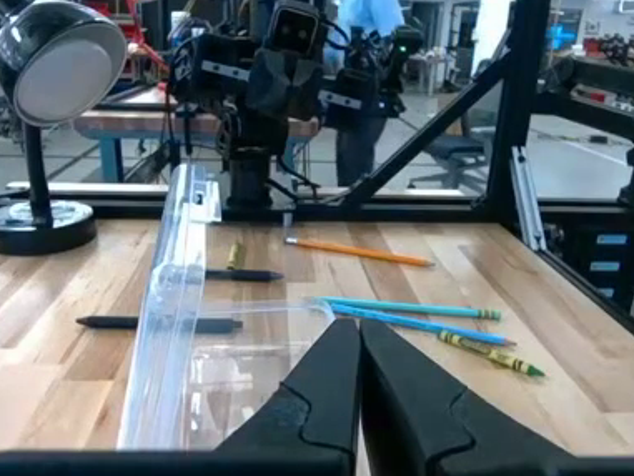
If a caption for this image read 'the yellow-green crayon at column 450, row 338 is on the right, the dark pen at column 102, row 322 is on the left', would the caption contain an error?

no

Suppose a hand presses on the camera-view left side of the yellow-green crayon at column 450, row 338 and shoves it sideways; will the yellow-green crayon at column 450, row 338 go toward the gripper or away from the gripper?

away from the gripper

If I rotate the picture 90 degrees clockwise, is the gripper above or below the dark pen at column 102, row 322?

below

